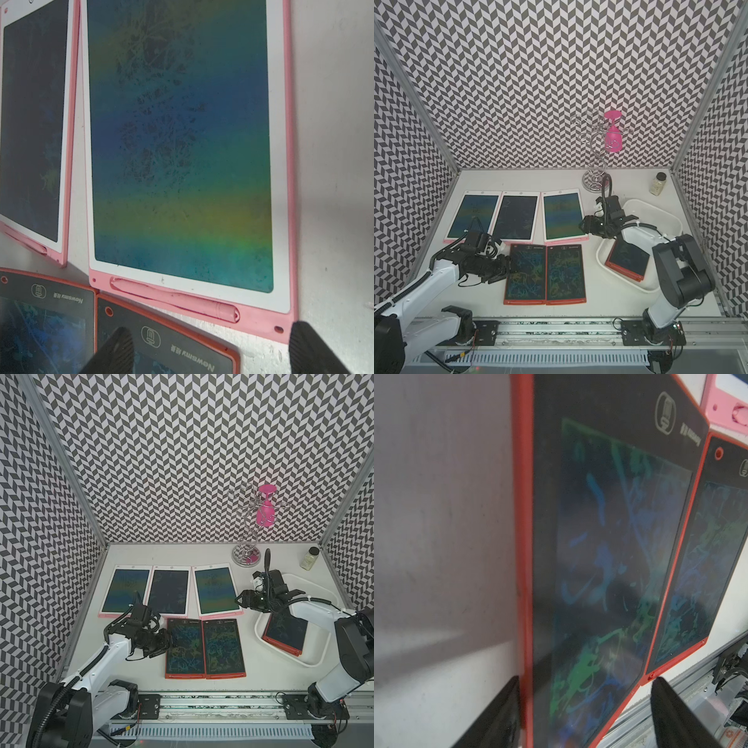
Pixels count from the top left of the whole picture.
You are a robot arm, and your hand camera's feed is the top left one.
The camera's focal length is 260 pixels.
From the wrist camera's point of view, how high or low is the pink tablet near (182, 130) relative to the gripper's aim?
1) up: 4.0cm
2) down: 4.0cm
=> 1
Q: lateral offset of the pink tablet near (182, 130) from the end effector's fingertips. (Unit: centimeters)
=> Left: 0.3cm.
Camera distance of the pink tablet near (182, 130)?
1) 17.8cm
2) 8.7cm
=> 1
